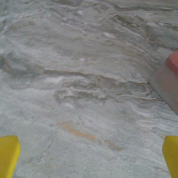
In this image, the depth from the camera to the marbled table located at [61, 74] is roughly 31.0cm.
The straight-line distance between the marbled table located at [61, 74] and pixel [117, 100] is 13.0cm.
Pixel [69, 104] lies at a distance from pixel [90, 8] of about 30.9cm.
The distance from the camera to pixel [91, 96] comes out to 29.5cm.
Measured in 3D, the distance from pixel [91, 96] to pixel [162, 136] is 15.6cm.
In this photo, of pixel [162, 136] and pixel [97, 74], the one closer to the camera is pixel [162, 136].
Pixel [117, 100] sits 29.9cm from the camera.
